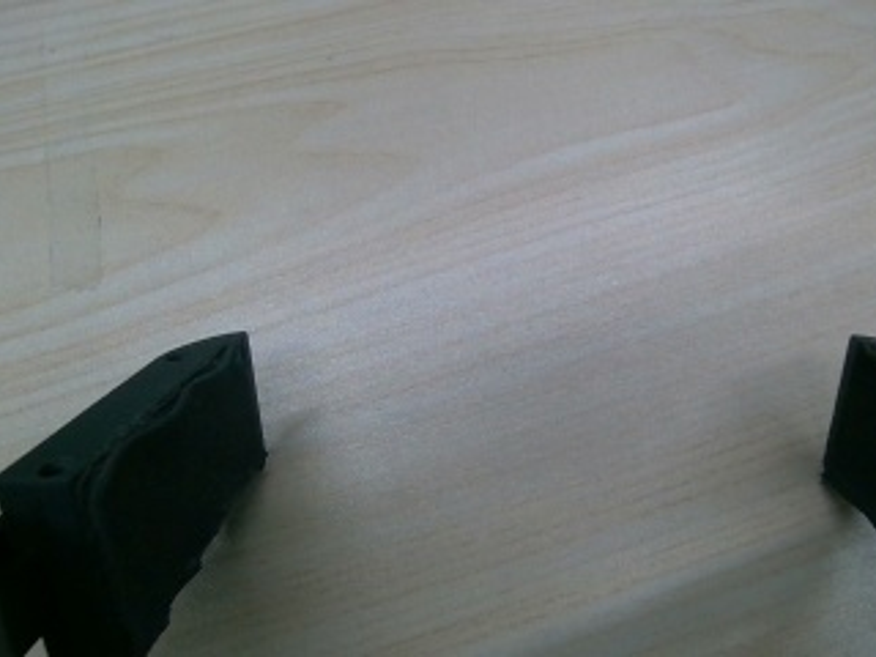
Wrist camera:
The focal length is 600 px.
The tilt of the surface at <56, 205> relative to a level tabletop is 0 degrees.
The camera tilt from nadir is 27 degrees.
